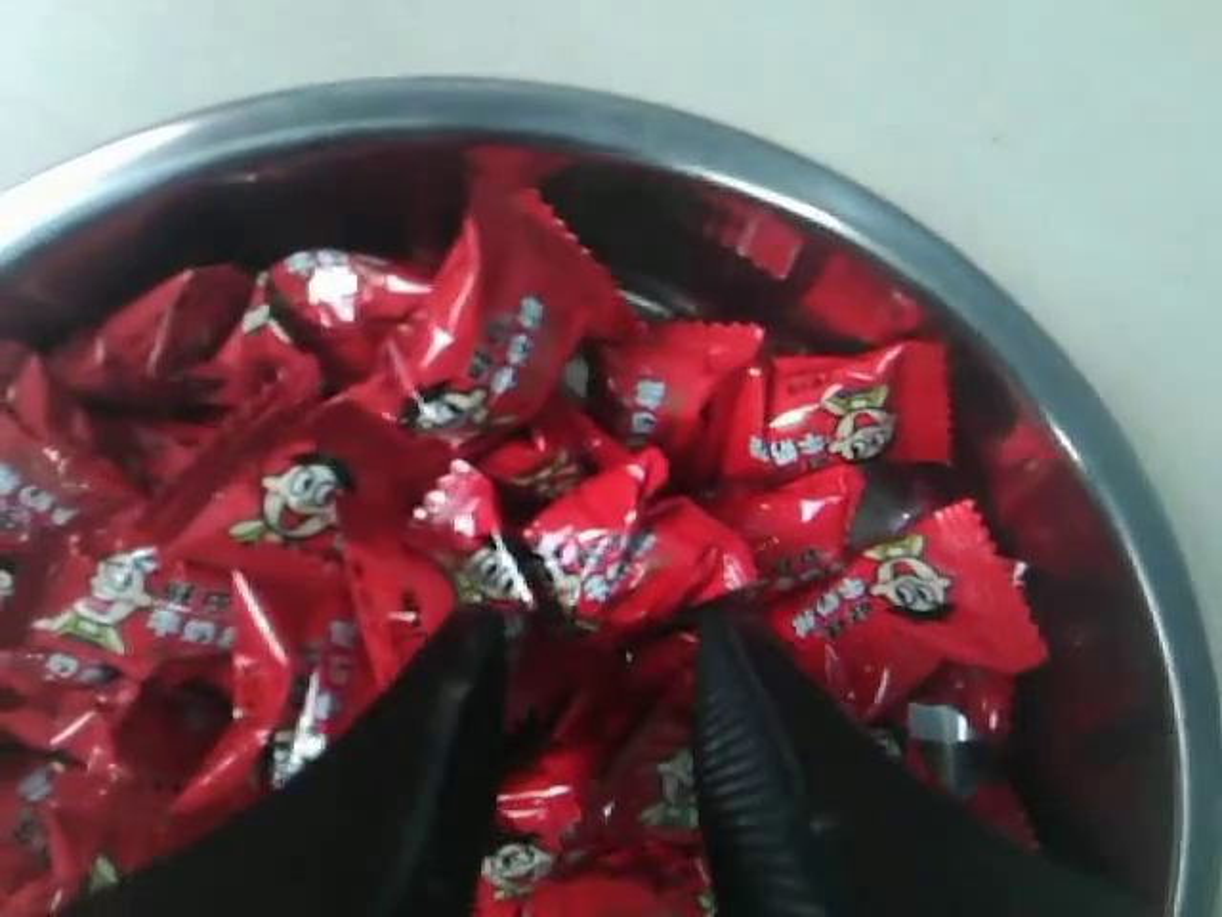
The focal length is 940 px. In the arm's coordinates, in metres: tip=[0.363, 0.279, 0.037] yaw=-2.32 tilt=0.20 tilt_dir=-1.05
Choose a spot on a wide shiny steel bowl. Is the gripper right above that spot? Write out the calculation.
Wide shiny steel bowl: at (256, 180)
Going straight down, the gripper lands at: (594, 617)
Gap right in the image: about -0.047 m
Gap up in the image: about 0.061 m
Image right, in the arm's axes = (cos(yaw), sin(yaw)) = (cos(-2.32), sin(-2.32)) = (-0.681, -0.732)
Image up, in the arm's axes = (-sin(yaw), cos(yaw)) = (0.732, -0.681)
Move = gap right * image right + gap up * image up = -0.047 * (-0.681, -0.732) + 0.061 * (0.732, -0.681) = (0.077, -0.007) m
New position = tip + move = (0.363, 0.279) + (0.077, -0.007) = (0.440, 0.272) m
Distance to move = sqrt(0.077^2 + (-0.007)^2) = 0.077 m
Lined up (within 0.02 m)? 0.077 >= 0.02, so no
